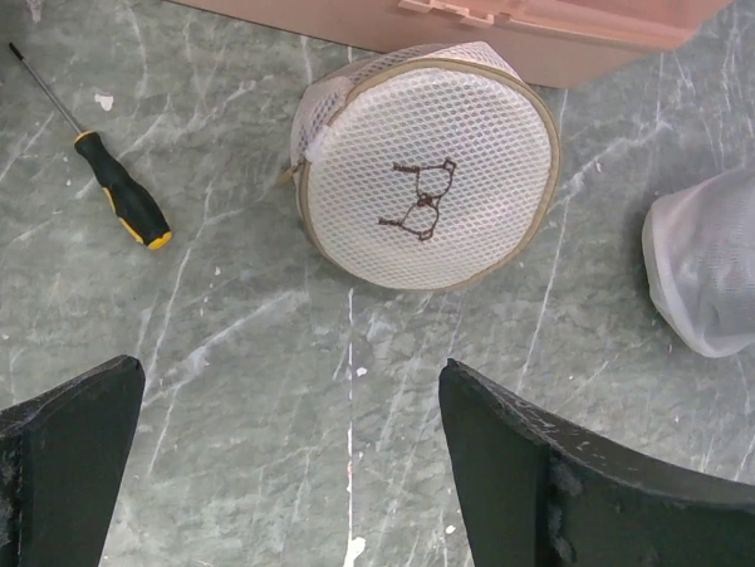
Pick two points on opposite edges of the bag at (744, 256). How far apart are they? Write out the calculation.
Actual size: about 14.3 cm
Edges: (740, 169), (749, 344)
Size in pixels = sqrt((749 - 740)^2 + (344 - 169)^2) = 175 px
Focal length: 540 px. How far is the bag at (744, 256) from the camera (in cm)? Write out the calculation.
Distance = focal length * actual size / size in pixels = 540 * 14.3 / 175 = 44.1 cm
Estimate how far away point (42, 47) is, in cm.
35.2
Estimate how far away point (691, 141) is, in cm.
56.1
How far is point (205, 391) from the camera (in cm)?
36.4
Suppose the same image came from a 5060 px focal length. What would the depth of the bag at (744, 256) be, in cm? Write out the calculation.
Distance = focal length * actual size / size in pixels = 5060 * 14.3 / 175 = 413.5 cm
